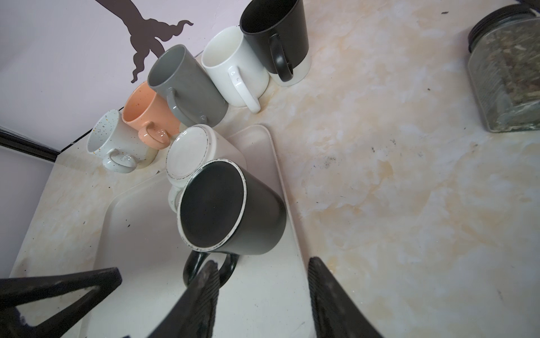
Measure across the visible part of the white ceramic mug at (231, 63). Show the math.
True size ≈ 14.0 cm
Edges: (214, 36), (260, 108)
Size in the image = √((260 - 214)² + (108 - 36)²) = 85 px
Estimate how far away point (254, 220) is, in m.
0.165
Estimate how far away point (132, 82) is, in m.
0.578
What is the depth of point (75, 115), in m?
0.625
